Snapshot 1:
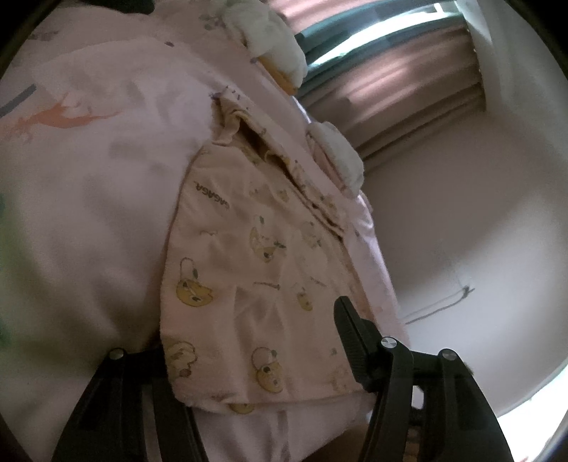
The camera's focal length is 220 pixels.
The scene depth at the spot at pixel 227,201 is 159 mm.
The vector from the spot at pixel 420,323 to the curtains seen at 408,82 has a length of 1670 mm.
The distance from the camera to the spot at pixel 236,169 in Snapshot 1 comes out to 183 mm.
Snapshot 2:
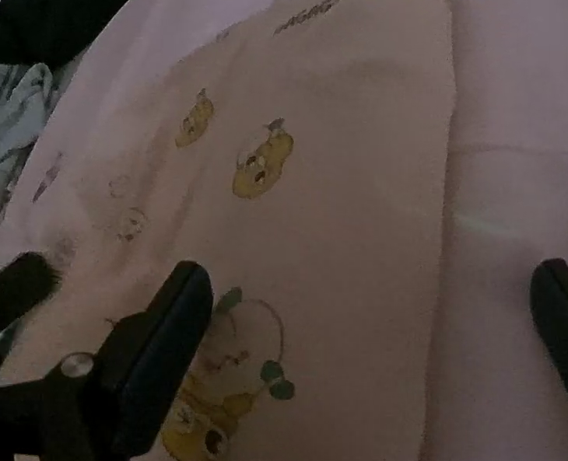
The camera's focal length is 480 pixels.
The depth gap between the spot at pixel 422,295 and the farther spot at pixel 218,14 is 192 mm.
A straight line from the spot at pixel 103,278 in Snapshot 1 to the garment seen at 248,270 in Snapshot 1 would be 89 mm long.
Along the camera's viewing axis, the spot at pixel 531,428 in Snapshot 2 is 85 mm out.
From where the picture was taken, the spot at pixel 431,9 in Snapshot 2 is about 142 mm away.
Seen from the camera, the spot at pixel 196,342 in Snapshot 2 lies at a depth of 108 mm.
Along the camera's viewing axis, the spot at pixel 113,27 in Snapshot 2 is 496 mm out.
